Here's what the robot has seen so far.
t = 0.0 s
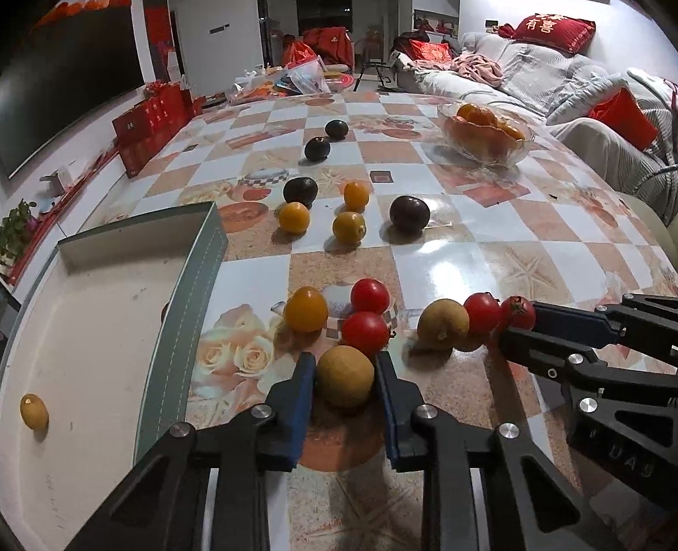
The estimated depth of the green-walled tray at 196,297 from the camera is 13.0 cm.
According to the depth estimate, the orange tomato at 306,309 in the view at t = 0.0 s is 12.7 cm from the camera.
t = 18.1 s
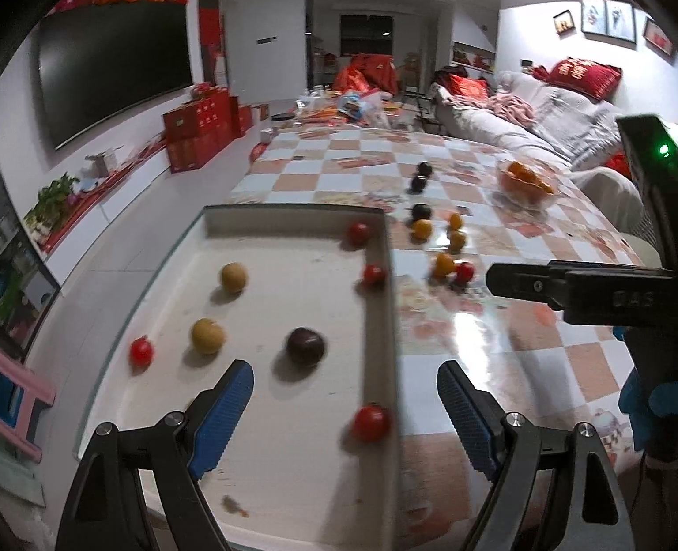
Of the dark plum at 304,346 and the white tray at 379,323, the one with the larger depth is the white tray.
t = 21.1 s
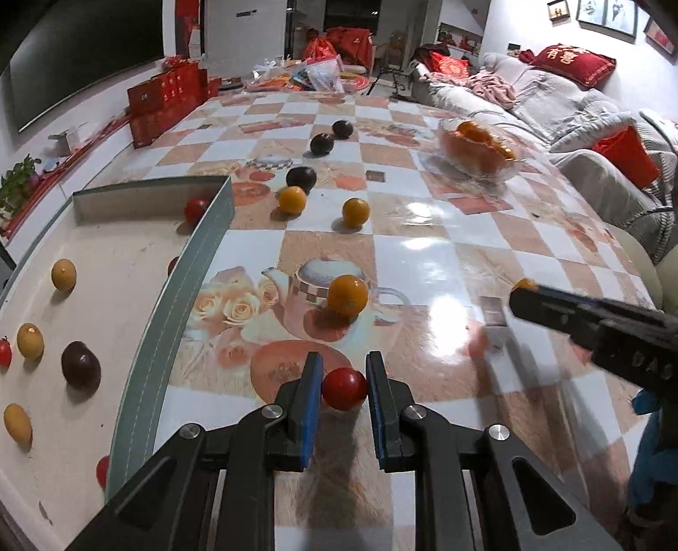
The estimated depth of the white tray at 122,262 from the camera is 16.2 cm.
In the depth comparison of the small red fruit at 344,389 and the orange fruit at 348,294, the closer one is the small red fruit.
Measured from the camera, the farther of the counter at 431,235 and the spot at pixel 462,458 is the counter at 431,235.
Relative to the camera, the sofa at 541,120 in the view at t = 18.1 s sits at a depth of 136.4 cm.
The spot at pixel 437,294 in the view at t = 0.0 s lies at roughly 15.2 cm from the camera.
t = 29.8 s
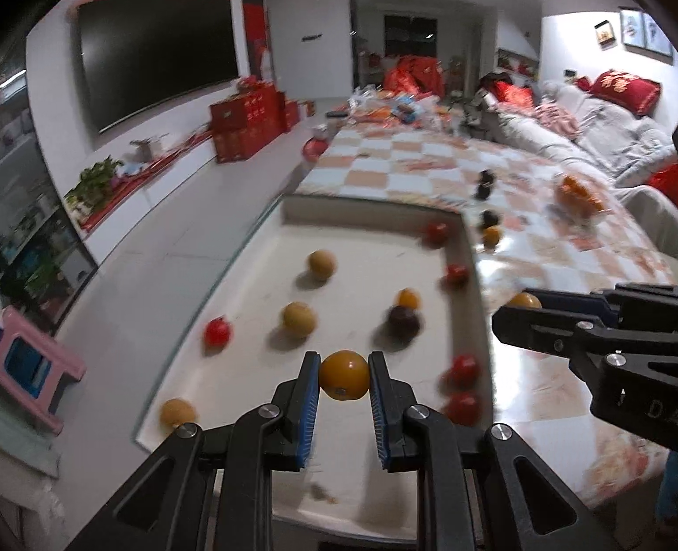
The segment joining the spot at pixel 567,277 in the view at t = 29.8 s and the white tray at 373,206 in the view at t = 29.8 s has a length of 25.2 cm.
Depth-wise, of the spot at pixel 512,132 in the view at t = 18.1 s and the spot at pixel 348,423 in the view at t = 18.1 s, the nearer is the spot at pixel 348,423 in the view at t = 18.1 s.
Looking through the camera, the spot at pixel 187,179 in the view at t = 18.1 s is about 177.1 cm away.
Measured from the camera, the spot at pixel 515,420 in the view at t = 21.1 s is 11.6 cm away.
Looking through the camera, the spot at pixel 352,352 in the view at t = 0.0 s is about 10.9 cm away.
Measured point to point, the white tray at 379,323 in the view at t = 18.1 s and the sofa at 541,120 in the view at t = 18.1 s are 223.1 cm apart.
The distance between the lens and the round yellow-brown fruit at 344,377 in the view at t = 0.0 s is 10.2 cm.
